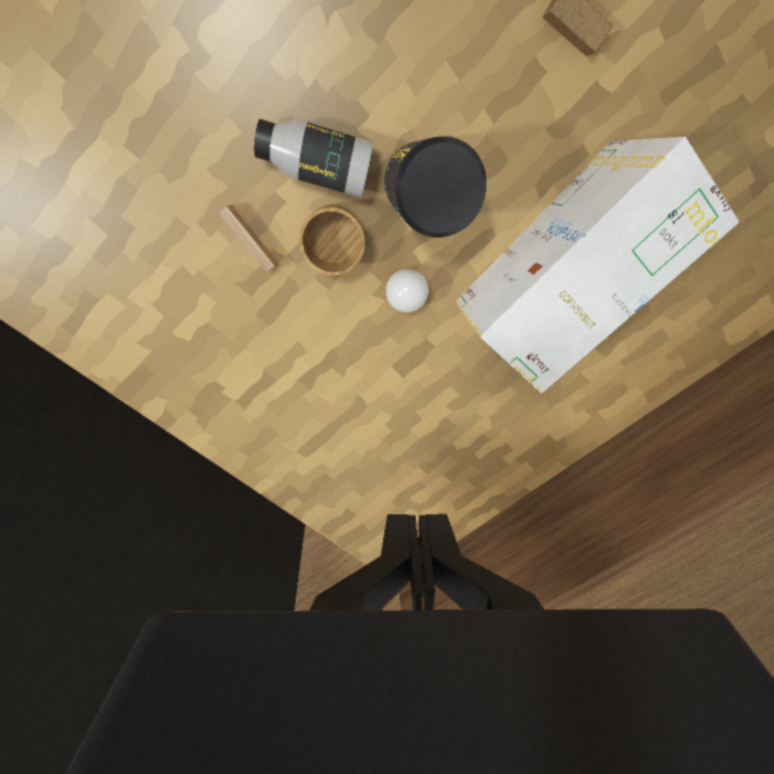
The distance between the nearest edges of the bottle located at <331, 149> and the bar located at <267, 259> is 5.1 cm.
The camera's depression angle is 62 deg.
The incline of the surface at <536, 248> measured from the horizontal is 90 deg.
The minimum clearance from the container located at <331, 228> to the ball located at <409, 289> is 3.8 cm.
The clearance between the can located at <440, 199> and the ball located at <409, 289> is 4.6 cm.
